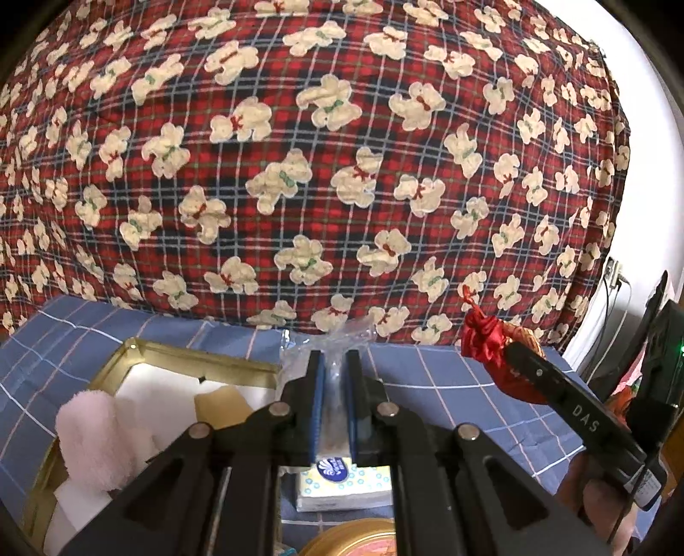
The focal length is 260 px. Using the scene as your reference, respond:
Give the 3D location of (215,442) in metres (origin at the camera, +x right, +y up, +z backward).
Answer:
(-0.037, -0.046, -0.065)

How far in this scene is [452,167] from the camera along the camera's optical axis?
1.008ft

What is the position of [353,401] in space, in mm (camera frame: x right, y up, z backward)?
(7, -37, -84)

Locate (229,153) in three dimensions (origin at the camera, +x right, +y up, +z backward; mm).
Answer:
(-123, 163, -258)

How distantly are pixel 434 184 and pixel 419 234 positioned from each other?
75 millimetres

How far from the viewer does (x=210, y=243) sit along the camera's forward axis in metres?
0.311

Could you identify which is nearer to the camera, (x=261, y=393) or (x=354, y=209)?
(x=261, y=393)

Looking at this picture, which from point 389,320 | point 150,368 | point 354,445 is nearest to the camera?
point 354,445

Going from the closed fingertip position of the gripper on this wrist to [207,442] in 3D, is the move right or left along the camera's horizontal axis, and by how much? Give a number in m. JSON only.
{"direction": "left", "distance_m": 0.037}

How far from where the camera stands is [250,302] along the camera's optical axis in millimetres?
365

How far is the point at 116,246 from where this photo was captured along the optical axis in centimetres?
28.5

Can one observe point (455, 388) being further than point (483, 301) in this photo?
No

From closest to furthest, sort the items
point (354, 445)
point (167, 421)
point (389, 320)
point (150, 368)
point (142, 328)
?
point (354, 445) < point (167, 421) < point (150, 368) < point (142, 328) < point (389, 320)

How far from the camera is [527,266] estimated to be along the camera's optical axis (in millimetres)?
402

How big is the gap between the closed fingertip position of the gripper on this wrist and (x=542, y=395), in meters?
0.156

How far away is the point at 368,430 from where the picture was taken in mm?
73

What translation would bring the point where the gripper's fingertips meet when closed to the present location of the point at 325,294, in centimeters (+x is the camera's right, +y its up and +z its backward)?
(-1.2, 3.2, -24.6)

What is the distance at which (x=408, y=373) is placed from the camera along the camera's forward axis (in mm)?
365

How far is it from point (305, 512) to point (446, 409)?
23.0 centimetres

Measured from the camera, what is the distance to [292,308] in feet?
1.253

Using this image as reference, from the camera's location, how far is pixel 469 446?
57mm

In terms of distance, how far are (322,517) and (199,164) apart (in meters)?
0.389

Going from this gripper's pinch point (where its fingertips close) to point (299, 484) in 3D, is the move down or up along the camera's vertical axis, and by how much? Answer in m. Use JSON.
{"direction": "down", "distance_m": 0.102}

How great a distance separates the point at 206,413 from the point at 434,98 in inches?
16.61

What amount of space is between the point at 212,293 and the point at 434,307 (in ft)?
1.165

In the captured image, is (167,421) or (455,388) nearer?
(167,421)

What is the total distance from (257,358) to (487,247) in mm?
400
